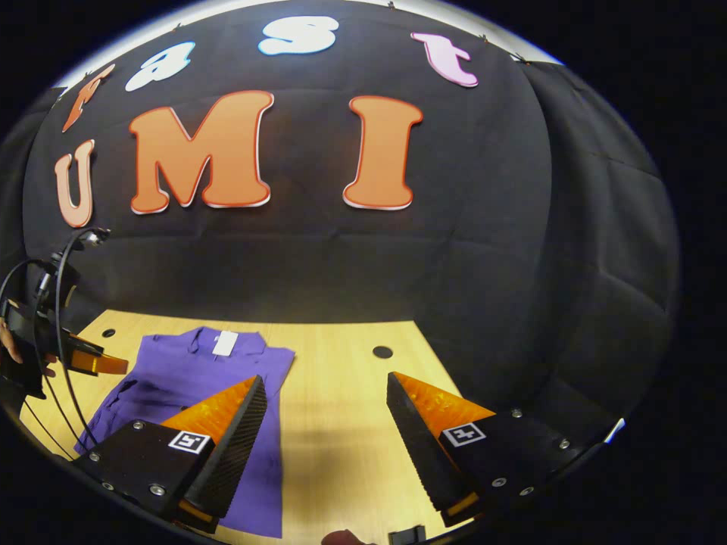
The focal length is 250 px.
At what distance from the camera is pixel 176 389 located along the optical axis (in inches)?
13.01

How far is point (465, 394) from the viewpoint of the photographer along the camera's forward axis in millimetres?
873

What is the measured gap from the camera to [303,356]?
55.2 centimetres

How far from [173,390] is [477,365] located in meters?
0.995

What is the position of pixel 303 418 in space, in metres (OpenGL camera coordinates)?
(-0.096, -0.303, -0.361)

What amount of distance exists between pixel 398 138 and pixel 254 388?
0.561 metres

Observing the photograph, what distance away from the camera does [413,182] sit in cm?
52.9

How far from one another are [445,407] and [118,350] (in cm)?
75.7

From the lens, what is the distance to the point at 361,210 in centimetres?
53.8

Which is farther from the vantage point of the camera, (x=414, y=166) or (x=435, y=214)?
(x=435, y=214)

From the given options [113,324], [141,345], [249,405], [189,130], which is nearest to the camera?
[249,405]

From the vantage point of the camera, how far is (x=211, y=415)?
0.078 metres

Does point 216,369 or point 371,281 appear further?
point 371,281

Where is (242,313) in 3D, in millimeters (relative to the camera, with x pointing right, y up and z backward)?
(-345, -136, -631)

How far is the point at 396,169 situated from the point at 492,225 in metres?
0.349

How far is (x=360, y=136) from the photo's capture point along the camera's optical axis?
1.463 feet

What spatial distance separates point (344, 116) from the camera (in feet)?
1.362

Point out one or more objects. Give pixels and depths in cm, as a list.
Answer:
- garment (187, 375): 38.7 cm
- black cloth wall (316, 257): 58.0 cm
- table (346, 424): 36.2 cm
